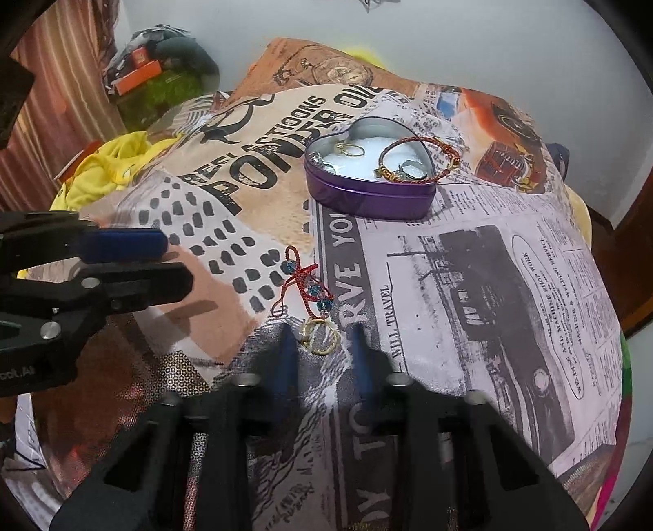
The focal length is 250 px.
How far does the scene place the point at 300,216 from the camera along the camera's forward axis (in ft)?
0.594

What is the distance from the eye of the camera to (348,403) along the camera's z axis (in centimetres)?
10.2

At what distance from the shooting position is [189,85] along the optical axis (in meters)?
1.126

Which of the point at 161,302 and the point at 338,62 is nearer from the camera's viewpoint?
the point at 161,302

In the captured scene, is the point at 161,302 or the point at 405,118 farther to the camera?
the point at 405,118

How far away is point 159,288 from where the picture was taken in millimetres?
91

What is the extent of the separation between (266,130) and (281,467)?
0.287 m

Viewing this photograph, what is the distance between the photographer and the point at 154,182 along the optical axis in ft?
0.513

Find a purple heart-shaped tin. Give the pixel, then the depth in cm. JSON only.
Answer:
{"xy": [367, 198], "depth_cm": 16.6}

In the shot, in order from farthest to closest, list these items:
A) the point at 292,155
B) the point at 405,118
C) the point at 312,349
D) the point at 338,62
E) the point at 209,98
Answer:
the point at 209,98 > the point at 338,62 > the point at 405,118 > the point at 292,155 > the point at 312,349

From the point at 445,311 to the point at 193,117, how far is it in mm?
1042

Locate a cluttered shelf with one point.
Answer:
(163, 70)

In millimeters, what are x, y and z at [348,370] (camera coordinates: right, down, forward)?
(14, 47, 111)

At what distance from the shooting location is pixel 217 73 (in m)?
1.170

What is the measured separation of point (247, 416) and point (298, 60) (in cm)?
63.1

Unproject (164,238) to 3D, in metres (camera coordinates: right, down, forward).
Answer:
(-0.087, -0.018, 0.124)

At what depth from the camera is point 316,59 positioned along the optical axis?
0.421 metres

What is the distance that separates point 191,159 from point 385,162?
0.570 ft

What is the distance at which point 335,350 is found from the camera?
118 mm

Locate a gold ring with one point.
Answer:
(320, 337)
